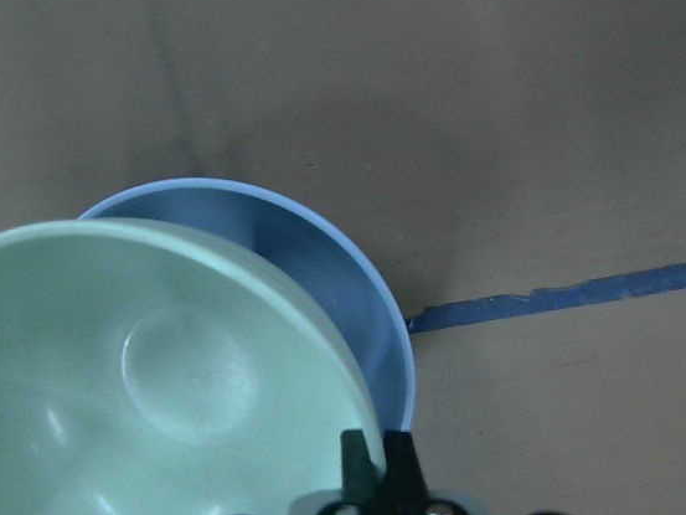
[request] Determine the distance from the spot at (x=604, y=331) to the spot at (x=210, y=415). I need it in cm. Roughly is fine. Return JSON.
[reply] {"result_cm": 16}
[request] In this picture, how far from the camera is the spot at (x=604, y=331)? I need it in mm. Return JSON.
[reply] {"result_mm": 228}
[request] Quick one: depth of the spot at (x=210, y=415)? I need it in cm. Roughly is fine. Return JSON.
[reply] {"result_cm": 21}
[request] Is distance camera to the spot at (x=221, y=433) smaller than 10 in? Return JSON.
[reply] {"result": true}
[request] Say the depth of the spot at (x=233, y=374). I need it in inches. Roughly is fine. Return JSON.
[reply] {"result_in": 8}
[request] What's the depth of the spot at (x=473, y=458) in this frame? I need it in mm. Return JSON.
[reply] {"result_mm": 248}
